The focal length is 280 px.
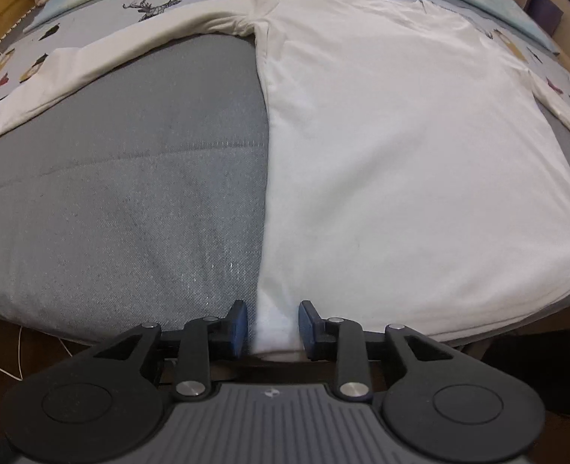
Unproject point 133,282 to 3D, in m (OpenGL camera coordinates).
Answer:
(-0.103, -0.034, -0.168)

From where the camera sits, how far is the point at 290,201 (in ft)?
0.630

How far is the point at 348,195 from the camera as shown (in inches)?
7.73

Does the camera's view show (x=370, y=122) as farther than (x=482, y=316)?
Yes

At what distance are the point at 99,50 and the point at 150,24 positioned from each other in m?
0.083

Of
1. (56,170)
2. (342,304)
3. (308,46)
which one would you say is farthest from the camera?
(308,46)

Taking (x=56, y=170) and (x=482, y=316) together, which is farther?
(x=56, y=170)

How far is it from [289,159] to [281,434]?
0.608ft

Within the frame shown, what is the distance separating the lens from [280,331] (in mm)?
161

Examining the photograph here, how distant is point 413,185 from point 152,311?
0.213 meters

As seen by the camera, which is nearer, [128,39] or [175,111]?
[175,111]

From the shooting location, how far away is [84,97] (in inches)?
9.16

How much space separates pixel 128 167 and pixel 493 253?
313 millimetres

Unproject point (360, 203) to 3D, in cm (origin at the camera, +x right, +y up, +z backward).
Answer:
(5.4, 2.1, -19.5)

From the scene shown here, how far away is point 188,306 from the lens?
6.48 inches

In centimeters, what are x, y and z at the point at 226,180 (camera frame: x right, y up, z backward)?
(-4.2, 3.8, -19.8)

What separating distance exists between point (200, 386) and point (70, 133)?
290mm

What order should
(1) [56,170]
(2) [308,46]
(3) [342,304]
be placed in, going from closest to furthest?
(3) [342,304] → (1) [56,170] → (2) [308,46]

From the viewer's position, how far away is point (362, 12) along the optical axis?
322 millimetres

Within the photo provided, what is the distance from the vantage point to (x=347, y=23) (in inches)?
11.69

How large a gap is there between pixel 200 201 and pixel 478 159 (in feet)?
0.853

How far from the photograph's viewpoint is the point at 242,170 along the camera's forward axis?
0.202m

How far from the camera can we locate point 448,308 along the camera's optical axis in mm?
171
